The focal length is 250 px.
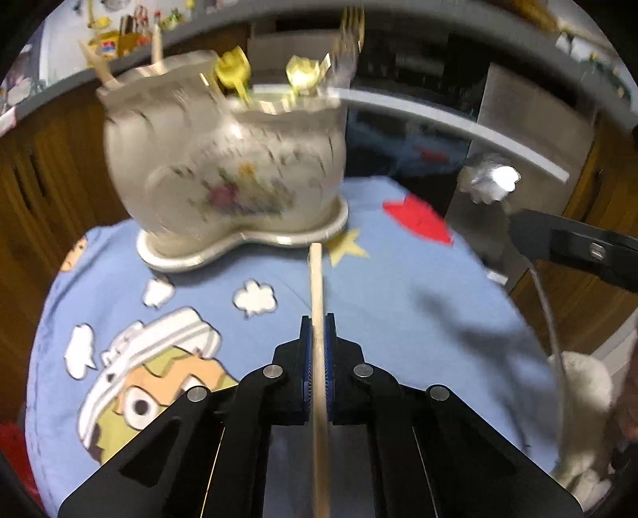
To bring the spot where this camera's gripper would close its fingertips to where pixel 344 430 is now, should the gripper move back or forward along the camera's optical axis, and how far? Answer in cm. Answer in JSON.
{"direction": "back", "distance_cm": 2.3}

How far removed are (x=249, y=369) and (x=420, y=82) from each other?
0.38 m

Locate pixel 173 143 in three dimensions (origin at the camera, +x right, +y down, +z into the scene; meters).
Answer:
(-0.078, -0.064, 0.103)

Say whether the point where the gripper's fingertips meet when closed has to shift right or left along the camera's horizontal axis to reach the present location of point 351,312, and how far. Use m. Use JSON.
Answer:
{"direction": "right", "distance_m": 0.022}

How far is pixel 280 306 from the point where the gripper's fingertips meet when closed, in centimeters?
4.3

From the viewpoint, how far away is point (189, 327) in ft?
0.48

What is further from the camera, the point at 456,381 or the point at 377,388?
the point at 456,381

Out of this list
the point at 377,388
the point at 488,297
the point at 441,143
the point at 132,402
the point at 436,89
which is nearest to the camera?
the point at 377,388

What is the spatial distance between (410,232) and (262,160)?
0.522ft

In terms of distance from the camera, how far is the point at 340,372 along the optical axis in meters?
0.08

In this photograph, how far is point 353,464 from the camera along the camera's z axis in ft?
0.31

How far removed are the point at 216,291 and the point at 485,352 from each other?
20.1 centimetres

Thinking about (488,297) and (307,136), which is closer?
(307,136)

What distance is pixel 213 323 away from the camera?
15.0 cm

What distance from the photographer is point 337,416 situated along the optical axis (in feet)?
0.22

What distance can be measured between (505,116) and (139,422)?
477 millimetres

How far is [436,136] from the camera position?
0.31 meters

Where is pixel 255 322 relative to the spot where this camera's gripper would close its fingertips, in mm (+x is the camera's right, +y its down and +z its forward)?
(-42, 4, 24)

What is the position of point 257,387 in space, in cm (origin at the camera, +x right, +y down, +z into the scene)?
(-2.0, 4.1, 7.2)

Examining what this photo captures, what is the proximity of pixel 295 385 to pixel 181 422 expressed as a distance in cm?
4.1

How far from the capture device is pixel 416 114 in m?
0.25

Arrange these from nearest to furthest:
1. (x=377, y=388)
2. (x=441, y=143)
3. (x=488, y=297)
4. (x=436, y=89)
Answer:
(x=377, y=388)
(x=488, y=297)
(x=436, y=89)
(x=441, y=143)

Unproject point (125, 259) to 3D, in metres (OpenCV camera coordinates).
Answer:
(-0.179, -0.003, 0.175)

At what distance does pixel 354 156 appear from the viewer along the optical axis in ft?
1.29

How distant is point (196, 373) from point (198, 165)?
122 millimetres

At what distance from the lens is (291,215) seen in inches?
6.52

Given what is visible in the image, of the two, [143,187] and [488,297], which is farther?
[488,297]
